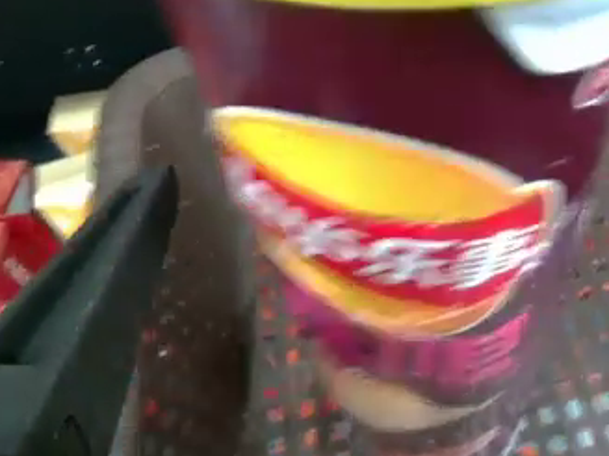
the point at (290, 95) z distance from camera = 3 inches.
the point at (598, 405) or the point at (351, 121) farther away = The point at (598, 405).
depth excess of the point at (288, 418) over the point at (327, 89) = 7 inches.
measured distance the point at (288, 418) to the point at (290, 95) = 8 inches.
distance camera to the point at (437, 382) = 5 inches.
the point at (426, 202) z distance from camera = 3 inches.
